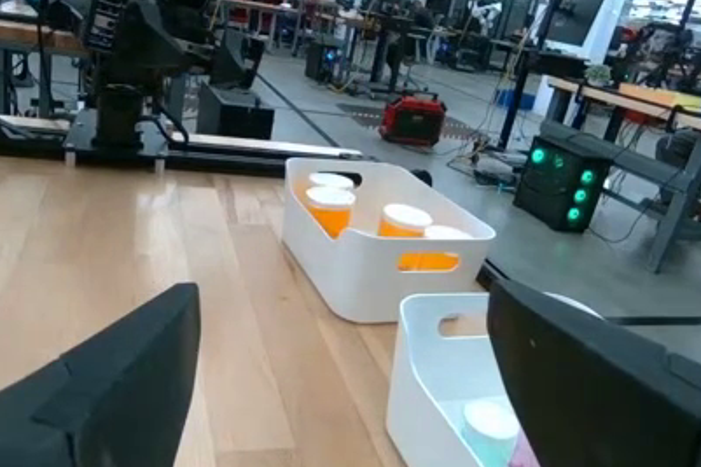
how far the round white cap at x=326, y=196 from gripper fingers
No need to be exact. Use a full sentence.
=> The straight-line distance between the gripper tips and the round white cap at x=326, y=196 is 44 centimetres.
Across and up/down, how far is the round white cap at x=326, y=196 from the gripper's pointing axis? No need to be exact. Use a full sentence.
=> The alignment correction needed for the round white cap at x=326, y=196 in gripper coordinates is 1 centimetre to the right and 12 centimetres down.
